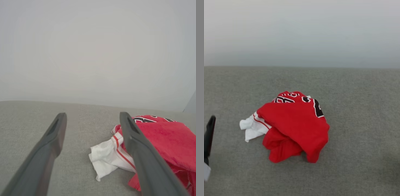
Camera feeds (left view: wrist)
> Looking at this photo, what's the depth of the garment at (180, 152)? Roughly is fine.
23 centimetres
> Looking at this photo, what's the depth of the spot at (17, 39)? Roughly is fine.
49 centimetres
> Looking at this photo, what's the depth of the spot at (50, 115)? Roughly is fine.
40 centimetres
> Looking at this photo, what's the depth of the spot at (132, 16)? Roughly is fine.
51 centimetres
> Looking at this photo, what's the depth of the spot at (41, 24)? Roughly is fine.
47 centimetres
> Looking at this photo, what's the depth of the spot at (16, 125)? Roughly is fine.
35 centimetres
